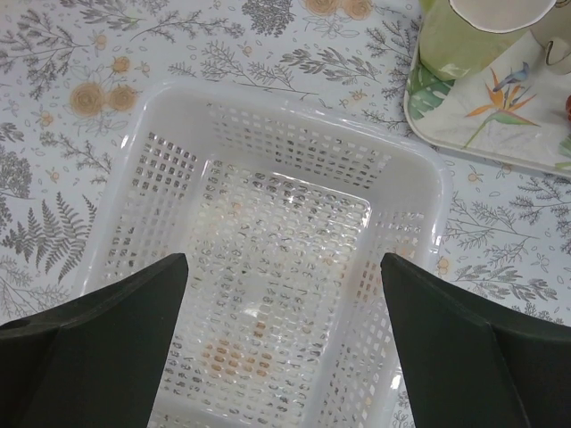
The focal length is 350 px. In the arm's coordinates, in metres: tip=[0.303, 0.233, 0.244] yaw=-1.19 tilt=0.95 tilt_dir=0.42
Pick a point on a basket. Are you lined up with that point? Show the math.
Basket: pixel (284, 198)
Spot straight below the gripper: (297, 251)
Offset right in the picture ≈ -0.014 m
Offset up in the picture ≈ 0.057 m
Picture right, in the arm's axes = (cos(yaw), sin(yaw)) = (cos(-1.19), sin(-1.19)) = (0.372, -0.928)
Picture up, in the arm's axes = (-sin(yaw), cos(yaw)) = (0.928, 0.372)
Move = offset right * picture right + offset up * picture up = -0.014 * (0.372, -0.928) + 0.057 * (0.928, 0.372) = (0.048, 0.034) m
Goal = tip + move = (0.303, 0.233) + (0.048, 0.034) = (0.351, 0.267) m
Distance to move = sqrt(0.048^2 + 0.034^2) = 0.059 m
Lined up (within 0.02 m)? 0.059 >= 0.02, so no
